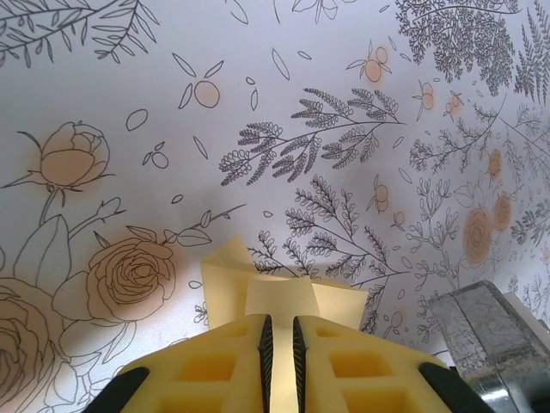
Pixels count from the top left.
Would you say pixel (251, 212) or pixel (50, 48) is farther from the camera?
Pixel (251, 212).
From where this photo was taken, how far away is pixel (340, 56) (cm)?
~14.9 centimeters.
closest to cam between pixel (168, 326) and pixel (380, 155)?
Pixel (168, 326).
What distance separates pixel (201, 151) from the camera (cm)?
~11.4 centimeters.
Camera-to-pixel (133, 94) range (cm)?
~10.1 centimeters.
